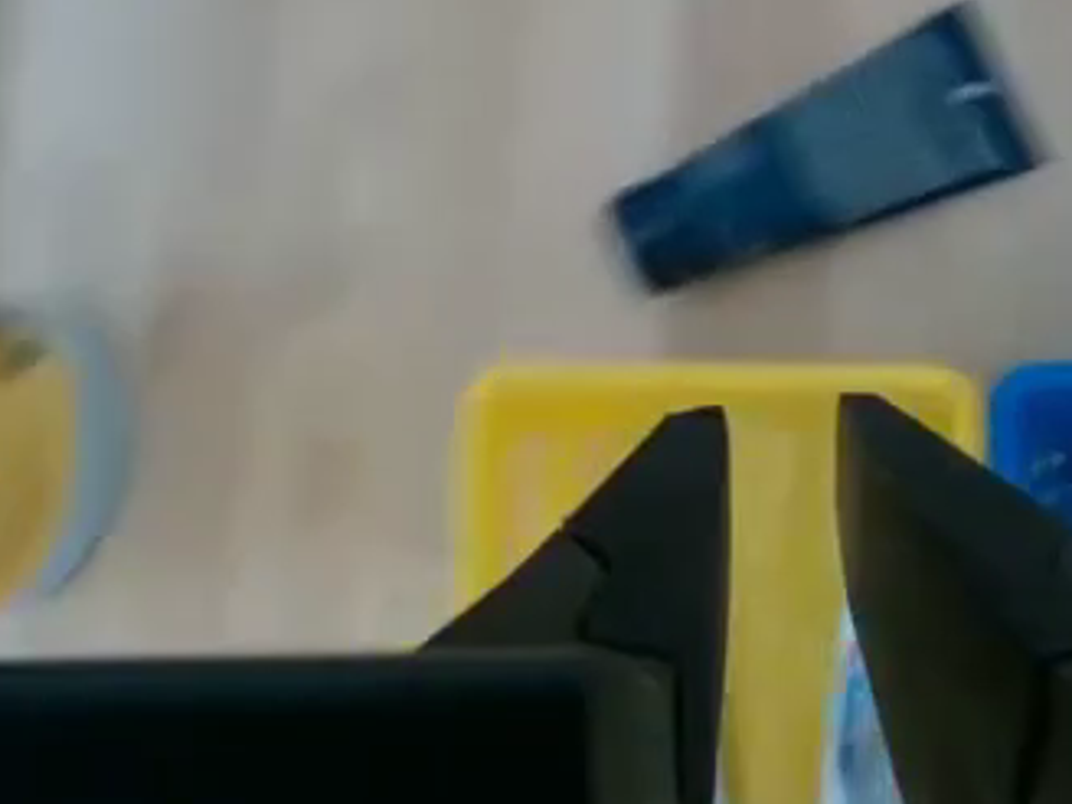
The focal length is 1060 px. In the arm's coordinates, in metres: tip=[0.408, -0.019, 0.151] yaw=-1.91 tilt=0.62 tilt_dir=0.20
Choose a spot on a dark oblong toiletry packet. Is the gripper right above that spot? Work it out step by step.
Dark oblong toiletry packet: at (828, 184)
Going straight down, the gripper lands at: (943, 433)
Gap right in the picture ~ -0.023 m
Gap up in the picture ~ 0.059 m
Picture right, in the arm's axes = (cos(yaw), sin(yaw)) = (cos(-1.91), sin(-1.91)) = (-0.333, -0.943)
Picture up, in the arm's axes = (-sin(yaw), cos(yaw)) = (0.943, -0.333)
Move = gap right * picture right + gap up * picture up = -0.023 * (-0.333, -0.943) + 0.059 * (0.943, -0.333) = (0.063, 0.002) m
New position = tip + move = (0.408, -0.019) + (0.063, 0.002) = (0.471, -0.017) m
Length of the move = sqrt(0.063**2 + 0.002**2) = 0.063 m
Lined up (within 0.02 m)? 0.063 >= 0.02, so no
